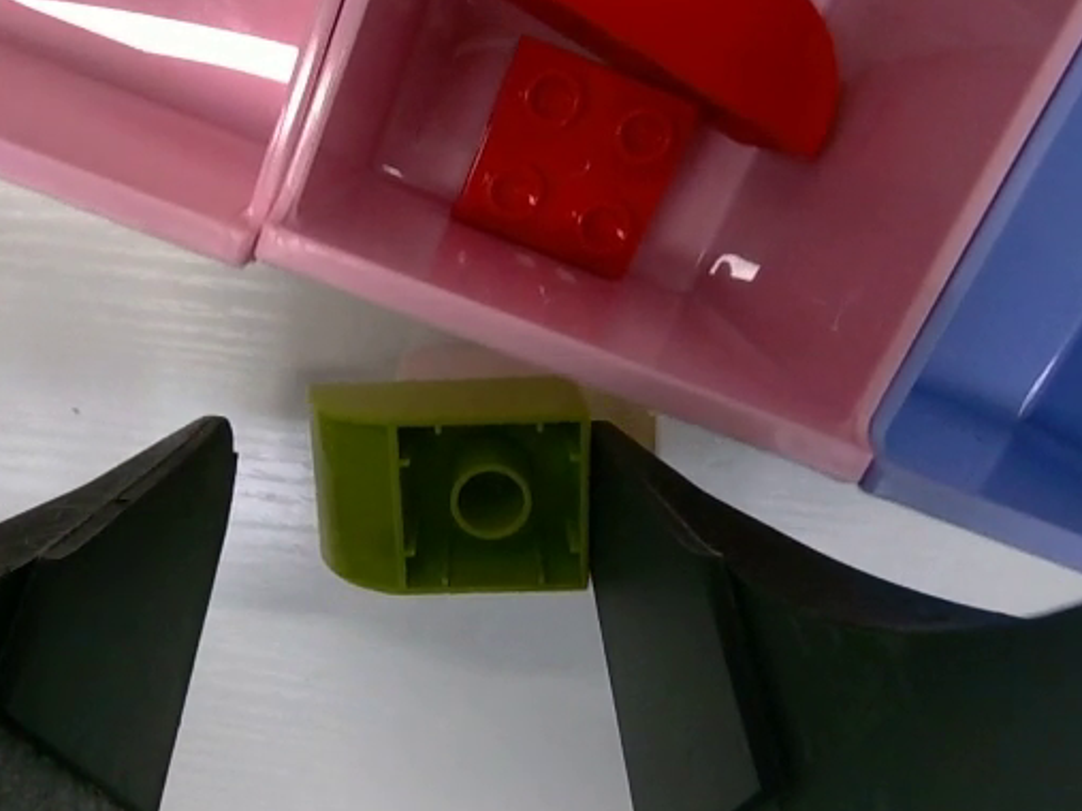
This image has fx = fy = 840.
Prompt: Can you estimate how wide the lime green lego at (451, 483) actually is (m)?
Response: roughly 0.043 m

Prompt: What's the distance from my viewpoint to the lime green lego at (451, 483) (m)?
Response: Looks like 0.135 m.

